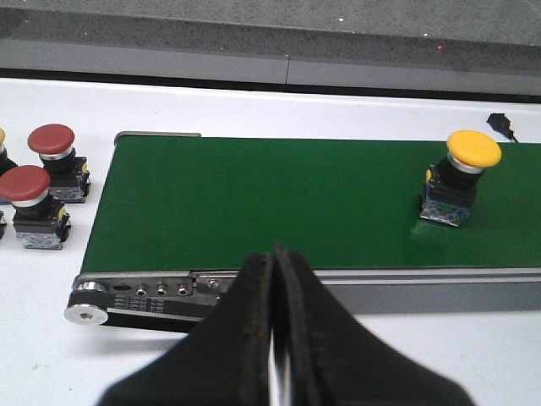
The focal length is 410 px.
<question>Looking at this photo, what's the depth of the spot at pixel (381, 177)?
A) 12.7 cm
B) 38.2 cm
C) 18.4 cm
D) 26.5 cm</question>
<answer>B) 38.2 cm</answer>
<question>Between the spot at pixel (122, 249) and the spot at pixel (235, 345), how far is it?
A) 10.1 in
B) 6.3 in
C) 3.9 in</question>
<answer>A) 10.1 in</answer>
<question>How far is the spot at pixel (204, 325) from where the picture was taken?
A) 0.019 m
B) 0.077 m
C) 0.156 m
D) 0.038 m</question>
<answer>B) 0.077 m</answer>
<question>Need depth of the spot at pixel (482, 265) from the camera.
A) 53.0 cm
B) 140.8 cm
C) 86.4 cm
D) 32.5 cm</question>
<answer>D) 32.5 cm</answer>
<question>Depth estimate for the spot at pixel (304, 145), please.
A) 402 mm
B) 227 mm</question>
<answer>A) 402 mm</answer>
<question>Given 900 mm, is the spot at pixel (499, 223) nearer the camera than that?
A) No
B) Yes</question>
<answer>B) Yes</answer>
